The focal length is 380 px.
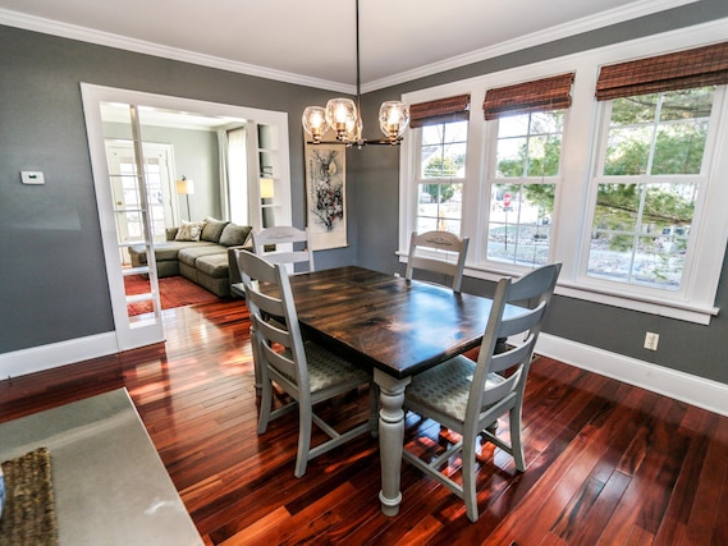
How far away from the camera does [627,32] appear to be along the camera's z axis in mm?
2429

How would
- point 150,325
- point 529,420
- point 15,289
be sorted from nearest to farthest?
point 529,420
point 15,289
point 150,325

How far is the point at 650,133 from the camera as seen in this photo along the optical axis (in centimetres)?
246

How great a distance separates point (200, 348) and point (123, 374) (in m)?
0.58

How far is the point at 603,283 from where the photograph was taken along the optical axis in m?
2.78

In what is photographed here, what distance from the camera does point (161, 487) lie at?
745 millimetres

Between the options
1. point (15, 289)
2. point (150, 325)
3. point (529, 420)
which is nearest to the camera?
point (529, 420)

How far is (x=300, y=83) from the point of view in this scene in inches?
154

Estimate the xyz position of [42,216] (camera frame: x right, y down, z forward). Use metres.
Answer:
(-2.33, -0.41, 2.72)

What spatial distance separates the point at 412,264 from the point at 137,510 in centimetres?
221

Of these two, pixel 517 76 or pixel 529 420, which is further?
pixel 517 76

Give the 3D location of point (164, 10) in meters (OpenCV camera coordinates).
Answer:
(-1.28, -1.69, 2.42)

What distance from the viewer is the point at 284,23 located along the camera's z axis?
2621mm

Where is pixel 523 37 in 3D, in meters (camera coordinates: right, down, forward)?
(1.21, -1.78, 2.86)

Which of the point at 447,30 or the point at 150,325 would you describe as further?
the point at 150,325

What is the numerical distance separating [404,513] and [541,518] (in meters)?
0.58

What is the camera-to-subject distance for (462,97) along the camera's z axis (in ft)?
10.9

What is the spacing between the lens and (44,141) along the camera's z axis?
266 centimetres

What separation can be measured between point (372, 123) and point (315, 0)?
6.61 ft

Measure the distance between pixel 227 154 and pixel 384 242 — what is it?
4.37 metres

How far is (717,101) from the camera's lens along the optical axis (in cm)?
220

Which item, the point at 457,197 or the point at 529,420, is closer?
the point at 529,420

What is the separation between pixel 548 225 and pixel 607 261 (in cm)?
49
